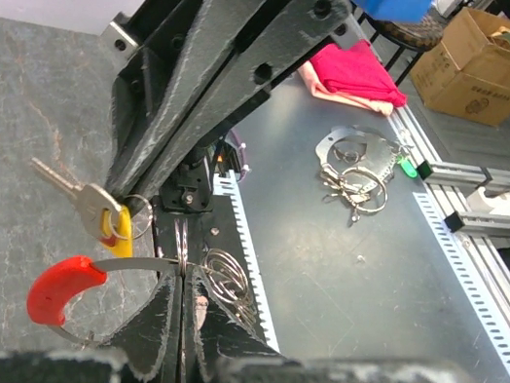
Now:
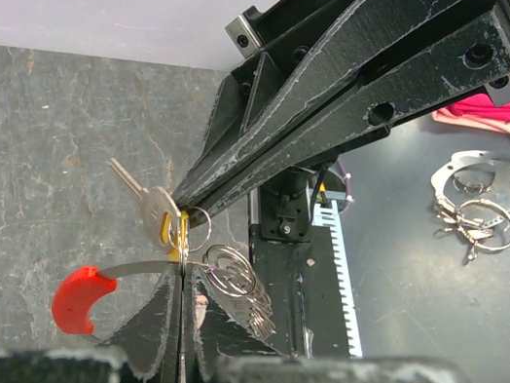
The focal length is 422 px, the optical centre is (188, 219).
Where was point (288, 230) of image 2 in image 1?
[190, 200]
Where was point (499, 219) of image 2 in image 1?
[373, 184]
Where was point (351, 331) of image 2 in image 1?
[259, 297]
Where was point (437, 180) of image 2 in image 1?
[321, 150]
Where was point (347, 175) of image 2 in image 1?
[243, 145]
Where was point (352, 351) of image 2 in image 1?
[262, 316]
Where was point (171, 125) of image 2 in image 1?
[55, 91]
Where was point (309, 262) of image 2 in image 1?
[214, 231]
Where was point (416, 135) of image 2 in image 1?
[299, 110]
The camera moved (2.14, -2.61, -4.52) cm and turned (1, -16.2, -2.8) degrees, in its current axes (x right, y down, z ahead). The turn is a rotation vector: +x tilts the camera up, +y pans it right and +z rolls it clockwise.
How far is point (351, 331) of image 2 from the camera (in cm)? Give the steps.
Match in image 1: (259, 297)
Lens distortion: small
Corrected for the turn = (259, 297) rotated by (-1, 16.2, 2.8) degrees = (387, 319)
Parallax in x = 387 − 351 = 36 px
Pixels from centre = 387 − 188 = 199 px
Depth = (focal length × move right − pixels from centre × move ahead) ÷ parallax = (422 × 2.14 − 199 × (-4.52)) ÷ 36 = (903.08 − (-899.48)) ÷ 36 = 1802.56 ÷ 36 = 50.1 cm
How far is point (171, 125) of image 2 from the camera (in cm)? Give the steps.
Match in image 1: (55, 91)
Lens distortion: small
Corrected for the turn = (55, 91) rotated by (-1, 16.2, 2.8) degrees = (185, 101)
Parallax in y = 101 − 125 = -24 px
Pixels from centre = 101 − 219 = -118 px
Depth = (focal length × move down − pixels from centre × move ahead) ÷ parallax = (422 × (-2.61) − (-118) × (-4.52)) ÷ (-24) = (-1101.42 − 533.36) ÷ (-24) = -1634.78 ÷ (-24) = 68.1 cm
